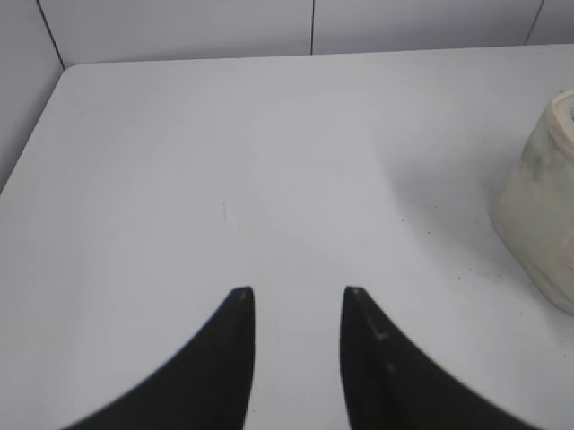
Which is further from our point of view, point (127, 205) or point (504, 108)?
point (504, 108)

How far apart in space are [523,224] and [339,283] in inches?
6.91

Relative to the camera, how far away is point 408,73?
0.664 metres

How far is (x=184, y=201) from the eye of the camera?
48.5cm

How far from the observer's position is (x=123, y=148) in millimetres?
546

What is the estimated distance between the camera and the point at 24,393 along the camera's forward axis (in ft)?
1.132

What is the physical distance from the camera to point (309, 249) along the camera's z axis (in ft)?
1.446

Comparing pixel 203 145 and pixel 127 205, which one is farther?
pixel 203 145

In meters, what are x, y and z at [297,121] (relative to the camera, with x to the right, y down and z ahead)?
(0.014, -0.105, 0.585)

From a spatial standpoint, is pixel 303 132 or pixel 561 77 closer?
pixel 303 132

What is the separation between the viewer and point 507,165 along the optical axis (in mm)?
528

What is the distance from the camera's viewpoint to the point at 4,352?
1.205 feet

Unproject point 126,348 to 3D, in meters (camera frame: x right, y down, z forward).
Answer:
(-0.134, 0.123, 0.370)

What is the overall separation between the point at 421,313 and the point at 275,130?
294mm

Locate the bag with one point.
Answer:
(543, 216)

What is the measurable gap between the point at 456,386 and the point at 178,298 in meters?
0.357

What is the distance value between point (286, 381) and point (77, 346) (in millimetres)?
177

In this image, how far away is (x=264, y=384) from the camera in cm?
34.9
